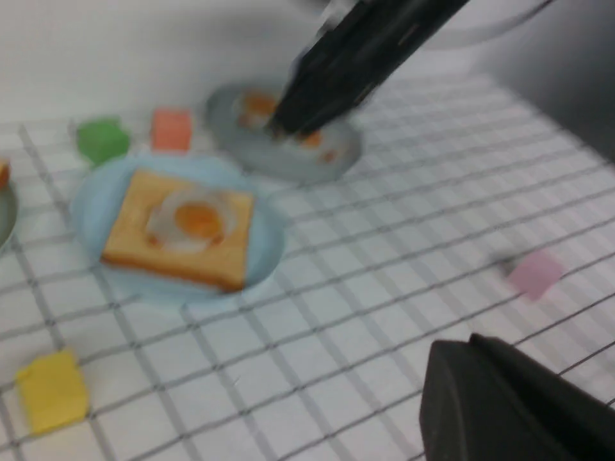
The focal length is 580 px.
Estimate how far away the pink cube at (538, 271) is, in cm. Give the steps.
Actual size ≈ 4.3 cm
Edge pixels: (521, 291), (551, 257)
Size in pixels = √((551 - 521)² + (291 - 257)²) = 45 px
Distance = focal length · actual size / size in pixels = 580 · 4.3 / 45 = 55.4 cm
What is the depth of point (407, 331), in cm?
50.8
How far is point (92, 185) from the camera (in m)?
0.514
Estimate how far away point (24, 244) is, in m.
0.465
